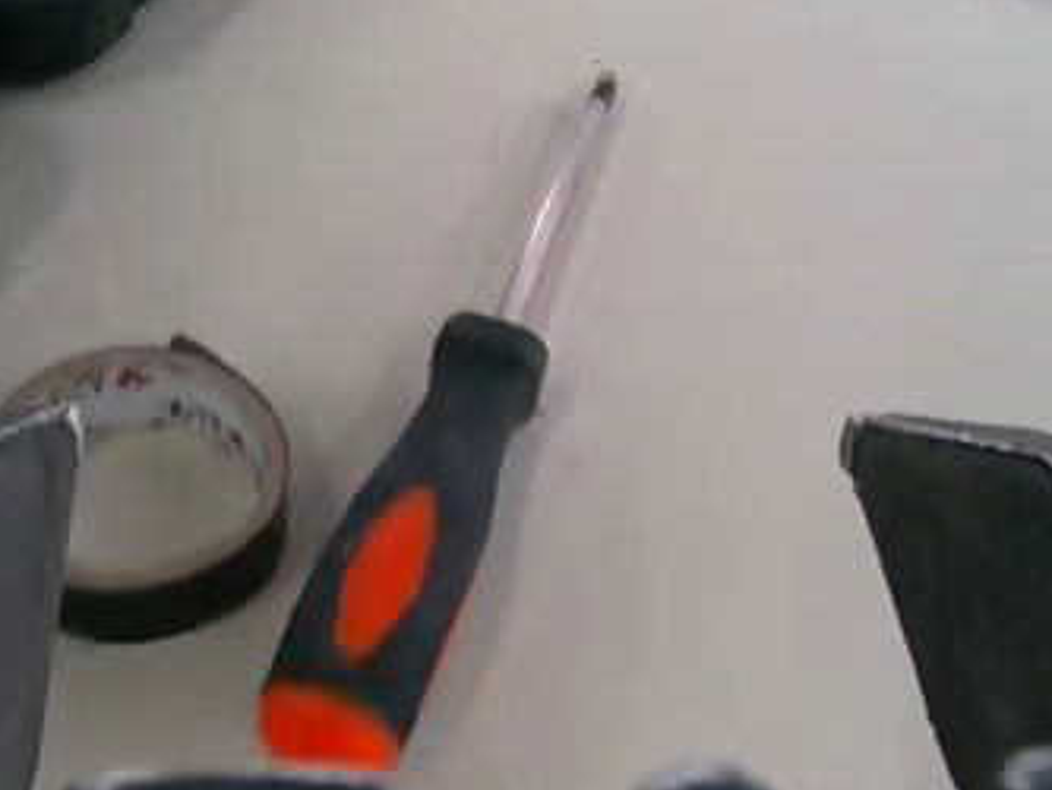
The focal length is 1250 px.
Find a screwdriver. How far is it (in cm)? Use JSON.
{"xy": [374, 620], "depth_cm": 19.5}
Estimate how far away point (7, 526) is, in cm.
8.4
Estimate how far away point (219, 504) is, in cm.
20.9
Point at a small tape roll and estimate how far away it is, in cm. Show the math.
Pixel: (178, 529)
Endpoints: (128, 345), (196, 627)
Size in pixels = √((196 - 128)² + (627 - 345)²) = 290 px
True size ≈ 5.2 cm
Distance = focal length × true size / size in pixels = 1250 × 5.2 / 290 = 22.4 cm
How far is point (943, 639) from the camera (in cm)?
8.9
